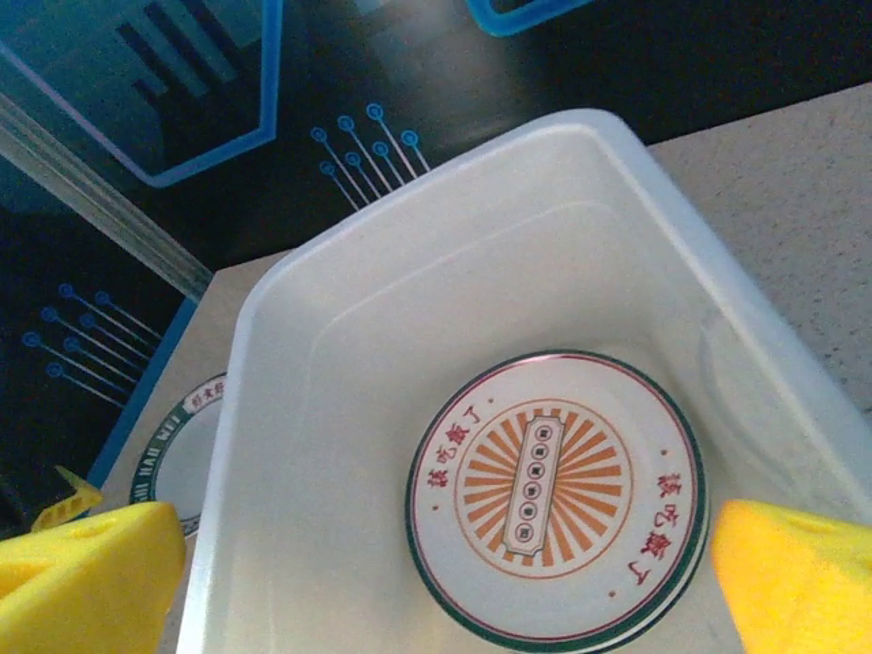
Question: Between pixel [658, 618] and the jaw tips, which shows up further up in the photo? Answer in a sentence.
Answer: In the photo, the jaw tips appear further up.

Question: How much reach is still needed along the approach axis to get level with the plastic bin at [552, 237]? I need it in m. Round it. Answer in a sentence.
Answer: It's 0.24 meters.

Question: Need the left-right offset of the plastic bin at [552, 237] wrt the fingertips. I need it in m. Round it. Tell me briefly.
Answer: Around 0.06 meters to the right.

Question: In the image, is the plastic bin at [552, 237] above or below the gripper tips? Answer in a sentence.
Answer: The plastic bin at [552, 237] appears above the gripper tips in the image.

